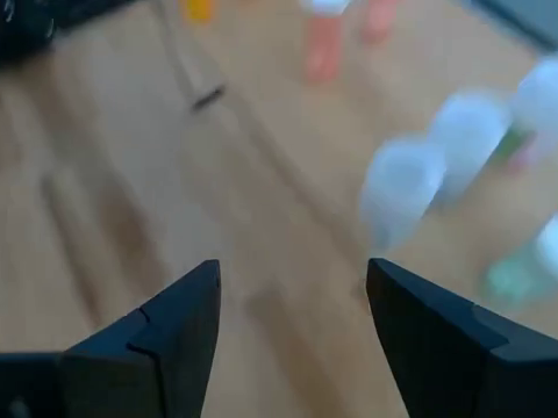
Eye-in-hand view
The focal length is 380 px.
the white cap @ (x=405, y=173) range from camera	16.8 cm
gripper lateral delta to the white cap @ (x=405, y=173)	5.2 cm to the right
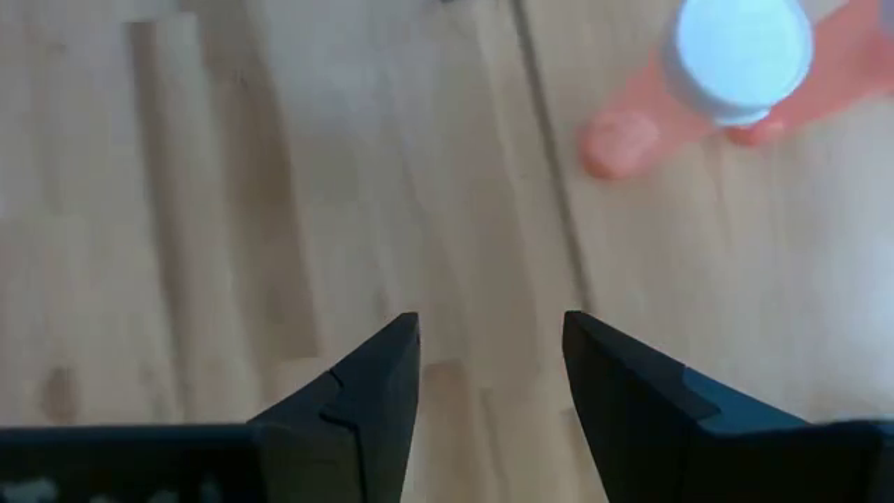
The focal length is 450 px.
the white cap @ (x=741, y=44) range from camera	8.1 cm
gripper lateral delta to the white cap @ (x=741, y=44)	4.1 cm to the right
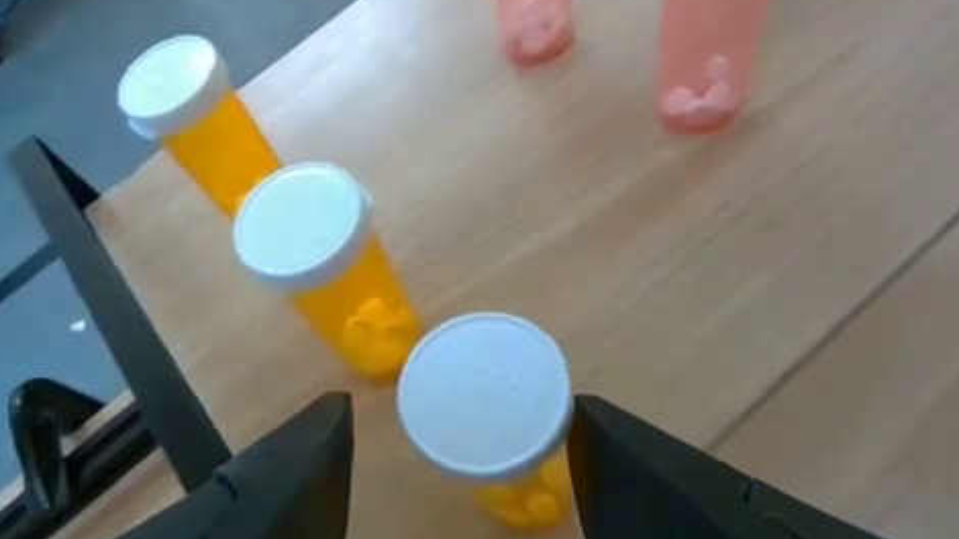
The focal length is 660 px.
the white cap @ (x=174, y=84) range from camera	15.5 cm
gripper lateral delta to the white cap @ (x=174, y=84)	6.6 cm to the left
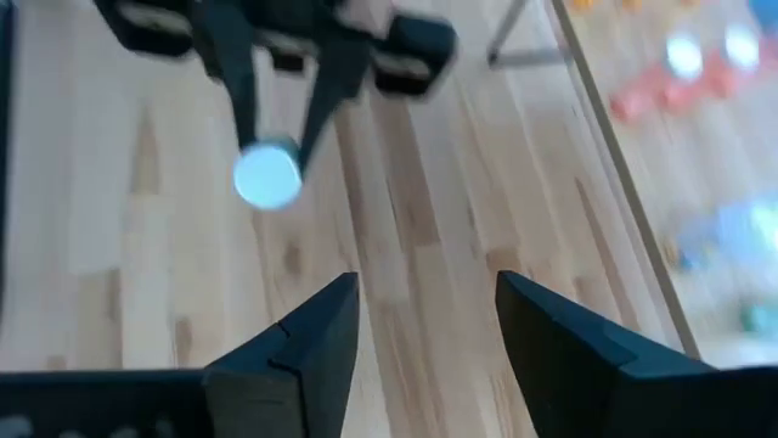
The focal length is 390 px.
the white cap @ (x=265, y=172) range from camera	16.3 cm
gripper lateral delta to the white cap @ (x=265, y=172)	6.5 cm to the left
